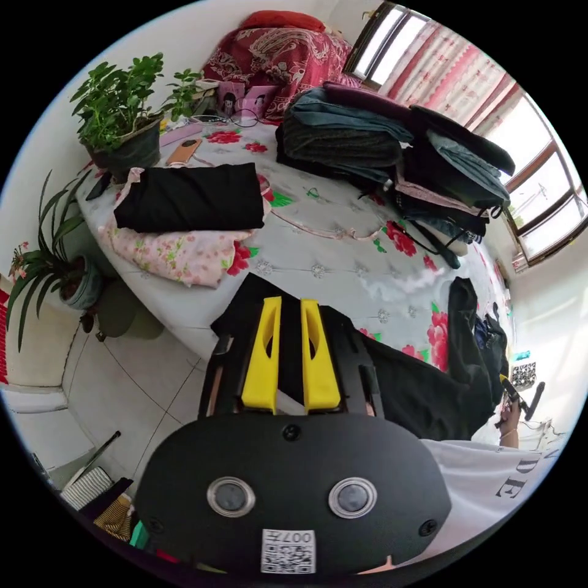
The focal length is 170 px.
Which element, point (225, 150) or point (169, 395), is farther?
point (169, 395)

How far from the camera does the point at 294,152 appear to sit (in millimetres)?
518

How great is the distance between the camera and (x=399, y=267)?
0.571m

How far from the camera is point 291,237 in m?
0.477

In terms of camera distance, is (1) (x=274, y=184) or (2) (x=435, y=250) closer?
(1) (x=274, y=184)

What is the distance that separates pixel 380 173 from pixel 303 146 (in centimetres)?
33.6

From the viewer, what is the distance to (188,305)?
1.133 feet

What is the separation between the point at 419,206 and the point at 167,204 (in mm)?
873

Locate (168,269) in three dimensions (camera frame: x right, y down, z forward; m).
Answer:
(-0.275, -0.063, 0.311)

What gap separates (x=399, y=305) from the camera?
515mm

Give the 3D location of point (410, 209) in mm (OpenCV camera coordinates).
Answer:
(506, -393, 604)

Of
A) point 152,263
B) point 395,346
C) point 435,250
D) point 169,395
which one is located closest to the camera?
point 152,263

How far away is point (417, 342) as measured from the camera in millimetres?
493

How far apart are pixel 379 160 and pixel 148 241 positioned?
76.2cm

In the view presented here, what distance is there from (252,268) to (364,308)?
326 millimetres

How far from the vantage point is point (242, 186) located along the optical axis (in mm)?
376

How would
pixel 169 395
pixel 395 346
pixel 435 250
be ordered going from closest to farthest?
pixel 395 346 → pixel 435 250 → pixel 169 395

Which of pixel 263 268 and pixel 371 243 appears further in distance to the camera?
pixel 371 243

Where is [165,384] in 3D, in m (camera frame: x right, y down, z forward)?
(-1.089, 0.714, 1.081)

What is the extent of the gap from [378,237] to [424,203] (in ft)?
0.908

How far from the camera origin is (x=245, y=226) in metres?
0.376

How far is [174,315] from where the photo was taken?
1.110ft

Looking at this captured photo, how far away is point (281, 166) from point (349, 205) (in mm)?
314
